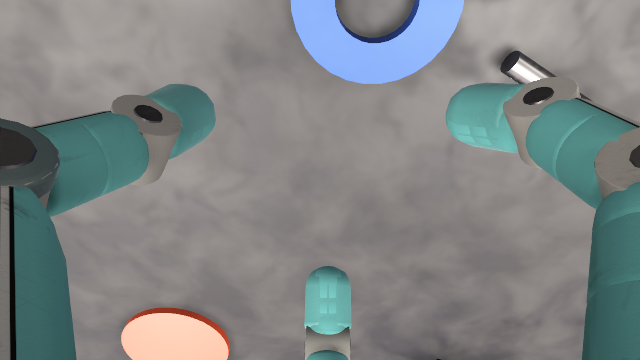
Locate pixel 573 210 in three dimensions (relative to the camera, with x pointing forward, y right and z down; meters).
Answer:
(0.298, 0.185, 0.022)

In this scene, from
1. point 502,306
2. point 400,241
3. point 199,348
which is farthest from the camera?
point 199,348

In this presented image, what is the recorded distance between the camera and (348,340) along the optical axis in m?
0.179

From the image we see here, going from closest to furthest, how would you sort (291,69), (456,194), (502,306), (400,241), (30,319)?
(30,319) → (291,69) → (456,194) → (400,241) → (502,306)

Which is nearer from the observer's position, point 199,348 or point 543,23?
point 543,23

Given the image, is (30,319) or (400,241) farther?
(400,241)

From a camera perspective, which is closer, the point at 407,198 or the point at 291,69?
the point at 291,69

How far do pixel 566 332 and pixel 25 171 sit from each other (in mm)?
432

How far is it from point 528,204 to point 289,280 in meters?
0.194

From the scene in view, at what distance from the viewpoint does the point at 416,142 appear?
269 mm

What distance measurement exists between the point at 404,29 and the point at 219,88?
11.4cm

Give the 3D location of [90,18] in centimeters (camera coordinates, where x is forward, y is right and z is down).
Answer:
(23.0, -12.9, -9.1)

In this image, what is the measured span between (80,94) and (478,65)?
9.59 inches

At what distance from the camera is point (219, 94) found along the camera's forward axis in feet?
0.831

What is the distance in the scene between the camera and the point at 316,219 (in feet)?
1.005

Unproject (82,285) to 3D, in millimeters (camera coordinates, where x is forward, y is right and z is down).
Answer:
(350, -204, 90)

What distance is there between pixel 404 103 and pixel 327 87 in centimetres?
4.9

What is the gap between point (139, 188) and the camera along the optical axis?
0.293 m

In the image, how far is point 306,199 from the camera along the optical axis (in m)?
0.296

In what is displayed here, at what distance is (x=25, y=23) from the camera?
0.232 metres

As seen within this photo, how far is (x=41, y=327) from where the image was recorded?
0.208 feet

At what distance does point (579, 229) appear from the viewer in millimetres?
308

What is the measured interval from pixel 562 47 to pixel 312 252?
8.55 inches
